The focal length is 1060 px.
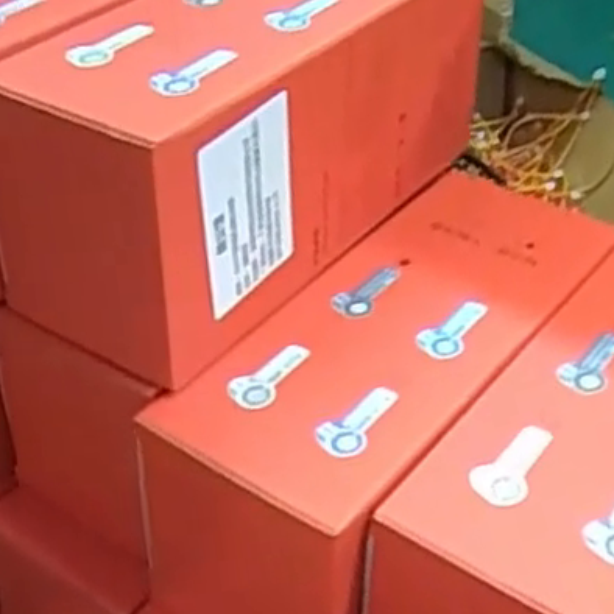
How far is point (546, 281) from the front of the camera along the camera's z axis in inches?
14.50

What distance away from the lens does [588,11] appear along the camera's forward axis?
3.339 feet

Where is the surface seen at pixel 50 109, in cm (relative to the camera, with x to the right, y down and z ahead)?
(-7.1, -5.5, 28.8)

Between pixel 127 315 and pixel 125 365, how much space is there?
0.056 ft

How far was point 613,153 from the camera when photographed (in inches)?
26.31

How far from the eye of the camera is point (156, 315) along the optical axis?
30.9 cm

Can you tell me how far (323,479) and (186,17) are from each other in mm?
156

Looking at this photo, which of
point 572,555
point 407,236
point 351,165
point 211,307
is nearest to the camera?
point 572,555

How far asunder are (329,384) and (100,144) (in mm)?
102

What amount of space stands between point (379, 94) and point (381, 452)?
4.73 inches

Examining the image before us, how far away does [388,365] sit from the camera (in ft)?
1.084

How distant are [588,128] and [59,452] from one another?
1.462ft

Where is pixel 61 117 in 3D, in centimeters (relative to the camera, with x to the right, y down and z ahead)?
(-6.8, -5.2, 28.6)

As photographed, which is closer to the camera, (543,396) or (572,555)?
(572,555)

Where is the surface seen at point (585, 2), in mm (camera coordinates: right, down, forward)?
(268, -294, 1023)

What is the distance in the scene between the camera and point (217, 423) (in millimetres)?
314

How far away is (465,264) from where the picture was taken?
1.231ft

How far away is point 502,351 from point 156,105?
134 mm

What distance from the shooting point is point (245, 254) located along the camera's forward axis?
32.1 centimetres

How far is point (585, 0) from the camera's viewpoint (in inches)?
40.40

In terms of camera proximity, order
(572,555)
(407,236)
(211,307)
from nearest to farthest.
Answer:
(572,555) → (211,307) → (407,236)

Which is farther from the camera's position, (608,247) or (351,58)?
(608,247)

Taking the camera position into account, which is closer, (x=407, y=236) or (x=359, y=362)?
(x=359, y=362)
